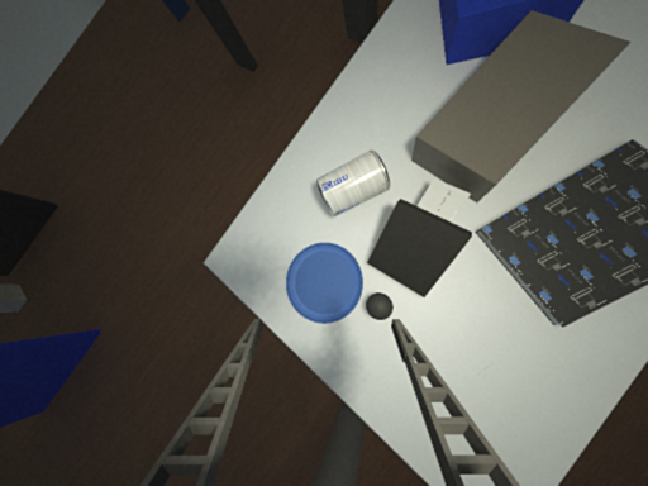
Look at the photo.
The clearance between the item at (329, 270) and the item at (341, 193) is 5 cm.
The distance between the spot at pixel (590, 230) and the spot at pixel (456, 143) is 22 cm.
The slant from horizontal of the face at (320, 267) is 0°.
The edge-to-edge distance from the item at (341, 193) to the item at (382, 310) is 15 cm.
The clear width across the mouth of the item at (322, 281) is 14 cm.
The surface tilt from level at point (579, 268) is 0°.
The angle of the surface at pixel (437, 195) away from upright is 90°.
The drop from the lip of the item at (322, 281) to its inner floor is 1 cm.
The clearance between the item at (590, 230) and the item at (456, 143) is 4 cm.
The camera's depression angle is 71°.
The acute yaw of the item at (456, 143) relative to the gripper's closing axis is 46°.
